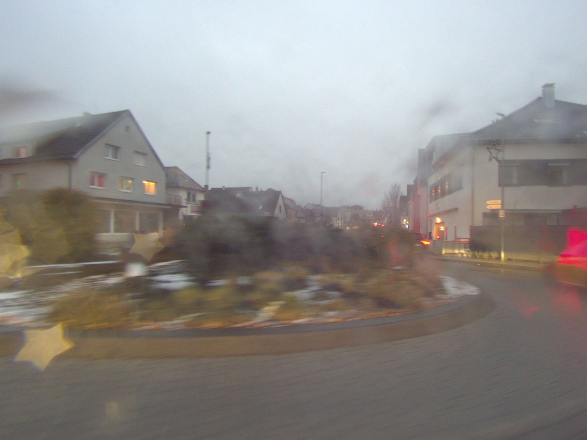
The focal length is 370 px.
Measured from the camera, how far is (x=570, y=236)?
1809cm

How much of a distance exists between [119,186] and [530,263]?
34819mm

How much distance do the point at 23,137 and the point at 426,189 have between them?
39655mm

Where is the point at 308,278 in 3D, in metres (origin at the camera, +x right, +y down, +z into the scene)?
(0.28, 1.05, 6.83)

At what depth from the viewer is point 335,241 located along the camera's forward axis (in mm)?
9227

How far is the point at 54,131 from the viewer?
1448 inches

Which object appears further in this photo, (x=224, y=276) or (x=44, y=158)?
(x=44, y=158)

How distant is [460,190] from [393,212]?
740 inches

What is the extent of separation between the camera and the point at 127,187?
37.9m

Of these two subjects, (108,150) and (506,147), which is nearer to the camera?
(506,147)

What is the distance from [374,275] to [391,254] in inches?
181

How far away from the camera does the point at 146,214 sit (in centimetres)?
3986

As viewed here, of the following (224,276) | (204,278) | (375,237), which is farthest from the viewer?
(375,237)

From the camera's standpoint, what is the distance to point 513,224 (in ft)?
67.5

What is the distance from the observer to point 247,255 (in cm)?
527

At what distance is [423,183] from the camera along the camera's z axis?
4348 cm

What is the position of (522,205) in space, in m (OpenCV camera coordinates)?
(15.06, -0.94, 23.70)

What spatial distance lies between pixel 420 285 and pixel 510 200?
21.3 meters

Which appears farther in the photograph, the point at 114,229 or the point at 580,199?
the point at 114,229

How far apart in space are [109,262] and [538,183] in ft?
84.5

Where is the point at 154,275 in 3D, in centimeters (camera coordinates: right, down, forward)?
(-254, 97, 685)

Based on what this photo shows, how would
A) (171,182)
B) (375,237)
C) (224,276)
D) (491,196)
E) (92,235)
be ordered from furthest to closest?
(171,182)
(491,196)
(375,237)
(92,235)
(224,276)

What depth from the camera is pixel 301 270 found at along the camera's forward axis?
21.8ft
